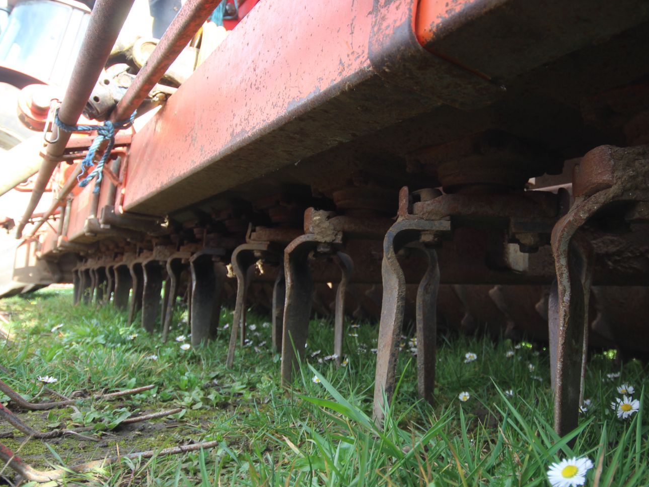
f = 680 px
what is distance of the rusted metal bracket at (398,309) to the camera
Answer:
38 inches
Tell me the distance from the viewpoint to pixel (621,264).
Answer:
45 inches
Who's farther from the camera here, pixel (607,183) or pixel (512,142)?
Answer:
Pixel (512,142)
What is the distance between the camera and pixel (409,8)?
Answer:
28 inches
